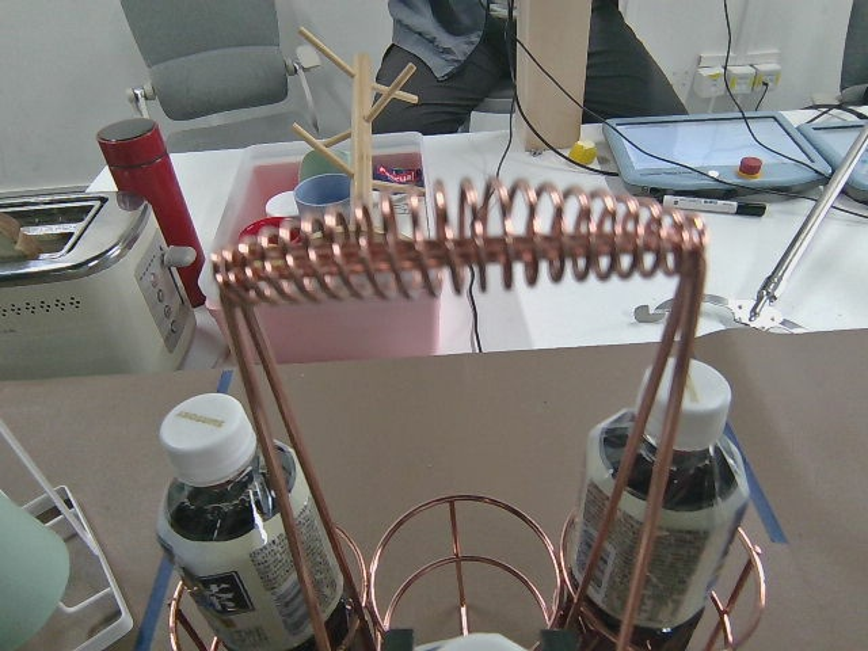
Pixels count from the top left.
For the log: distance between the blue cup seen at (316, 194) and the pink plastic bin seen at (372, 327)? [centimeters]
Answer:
20.1
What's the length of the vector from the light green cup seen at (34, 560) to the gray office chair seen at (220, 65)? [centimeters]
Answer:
195.1
